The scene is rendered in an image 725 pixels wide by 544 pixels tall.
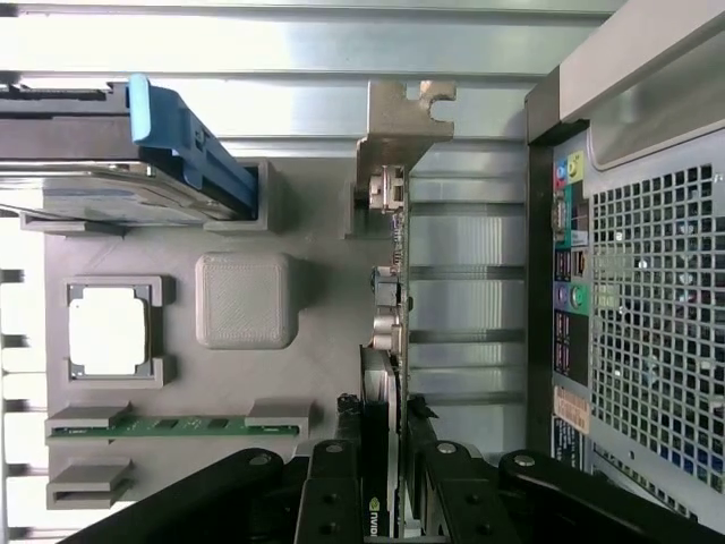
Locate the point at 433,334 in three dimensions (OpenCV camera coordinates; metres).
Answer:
(0.045, 0.036, 0.280)

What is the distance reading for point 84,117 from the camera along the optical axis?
11.7 centimetres

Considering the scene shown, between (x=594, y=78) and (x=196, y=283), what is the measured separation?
0.185m

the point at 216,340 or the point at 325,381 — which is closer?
the point at 216,340

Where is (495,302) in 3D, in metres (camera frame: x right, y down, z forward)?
(0.084, 0.016, 0.280)

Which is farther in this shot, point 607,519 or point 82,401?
point 82,401

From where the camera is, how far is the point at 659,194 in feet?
0.574

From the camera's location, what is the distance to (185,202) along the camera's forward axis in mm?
176

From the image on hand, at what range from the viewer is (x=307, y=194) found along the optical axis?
0.269m

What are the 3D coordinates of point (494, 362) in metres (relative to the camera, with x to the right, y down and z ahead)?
(0.084, 0.054, 0.281)

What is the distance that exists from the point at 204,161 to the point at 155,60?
169 millimetres

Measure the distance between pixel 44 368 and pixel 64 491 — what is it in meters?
0.074

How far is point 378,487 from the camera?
0.442 feet

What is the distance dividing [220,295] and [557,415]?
0.216 m

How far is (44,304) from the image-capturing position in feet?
0.889

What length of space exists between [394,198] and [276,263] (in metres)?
0.044

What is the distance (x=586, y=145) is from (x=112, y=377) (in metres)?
0.289

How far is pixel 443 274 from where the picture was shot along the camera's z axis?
280mm

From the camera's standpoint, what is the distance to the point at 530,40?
27.6 cm

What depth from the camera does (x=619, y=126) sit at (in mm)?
210

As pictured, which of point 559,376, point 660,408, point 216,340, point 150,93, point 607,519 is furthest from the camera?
point 559,376

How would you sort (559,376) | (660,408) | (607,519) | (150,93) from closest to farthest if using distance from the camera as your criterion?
(607,519) → (150,93) → (660,408) → (559,376)

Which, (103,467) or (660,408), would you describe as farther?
(103,467)
